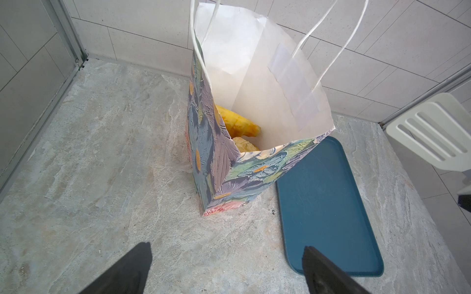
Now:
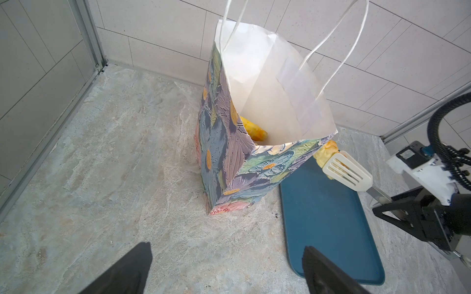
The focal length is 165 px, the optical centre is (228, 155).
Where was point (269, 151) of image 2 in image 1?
[258, 156]
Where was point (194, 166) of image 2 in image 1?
[186, 165]
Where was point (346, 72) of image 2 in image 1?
[343, 57]
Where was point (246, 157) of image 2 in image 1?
[231, 164]
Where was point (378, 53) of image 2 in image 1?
[378, 34]
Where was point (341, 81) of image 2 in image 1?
[339, 66]
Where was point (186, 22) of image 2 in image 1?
[169, 8]
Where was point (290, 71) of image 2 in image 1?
[283, 59]
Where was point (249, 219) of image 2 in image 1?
[245, 217]
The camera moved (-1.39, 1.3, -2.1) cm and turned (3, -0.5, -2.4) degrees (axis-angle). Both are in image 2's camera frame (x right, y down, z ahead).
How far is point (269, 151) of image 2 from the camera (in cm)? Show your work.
In image 1: (258, 156)
Lens distortion: small
Without the rotation = (258, 156) rotated by (-3, 0.5, 2.4) degrees = (259, 166)
Parallax in y = 166 − 151 = 15 px
Pixels from centre = 166 − 155 = 11 px
Depth = (focal length × move down − pixels from centre × move ahead) / parallax = (165 × 1.3 − 11 × (-2.1)) / 15 = (214.5 − (-23.1)) / 15 = 237.6 / 15 = 15.8 cm
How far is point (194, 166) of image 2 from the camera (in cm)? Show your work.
In image 1: (186, 165)
Lens distortion: small
Without the rotation = (186, 165) rotated by (-3, 0.5, 2.4) degrees = (187, 172)
Parallax in x = 187 − 194 = -7 px, too small to triangulate
Depth by eye ≈ 41.7 cm
